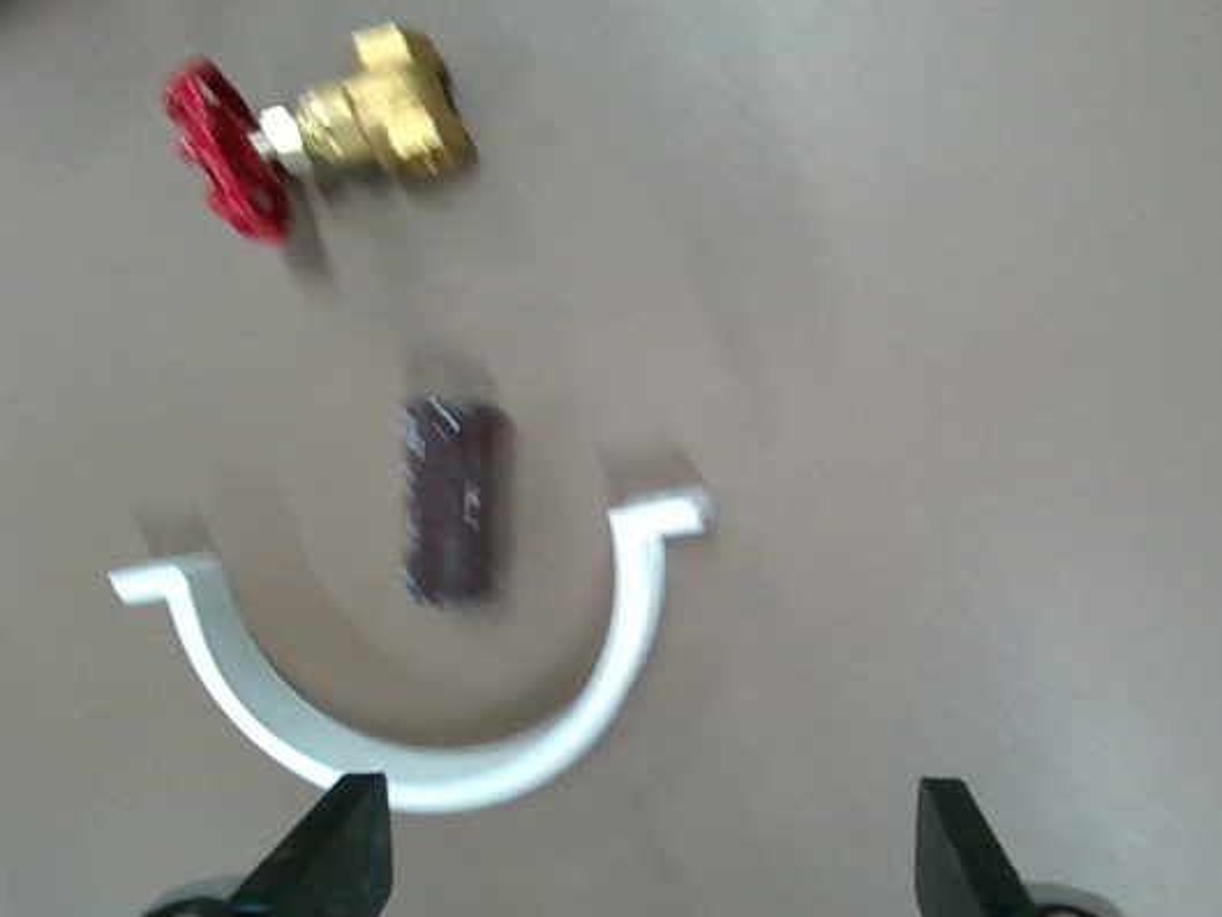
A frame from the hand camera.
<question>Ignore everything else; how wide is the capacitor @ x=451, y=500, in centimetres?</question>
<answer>About 3.3 cm, judging by the image.</answer>
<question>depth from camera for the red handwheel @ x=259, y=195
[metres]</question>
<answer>The camera is 0.259 m from the red handwheel @ x=259, y=195.</answer>
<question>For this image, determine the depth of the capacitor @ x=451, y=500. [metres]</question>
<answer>0.276 m.</answer>
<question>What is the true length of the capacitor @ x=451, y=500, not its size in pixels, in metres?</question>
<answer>It's 0.067 m long.</answer>
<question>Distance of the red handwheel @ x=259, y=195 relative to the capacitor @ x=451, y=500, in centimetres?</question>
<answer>Straight line: 10.4 cm.</answer>
